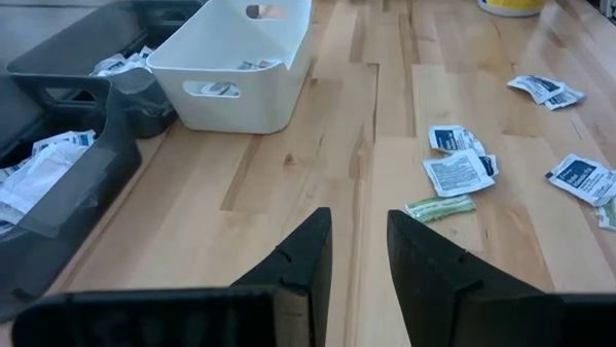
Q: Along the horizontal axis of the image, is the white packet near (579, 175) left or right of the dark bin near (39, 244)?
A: Right
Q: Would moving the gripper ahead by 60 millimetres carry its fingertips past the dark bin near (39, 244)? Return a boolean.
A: False
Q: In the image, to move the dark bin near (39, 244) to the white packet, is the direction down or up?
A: Up
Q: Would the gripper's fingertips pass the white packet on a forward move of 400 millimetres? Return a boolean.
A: True
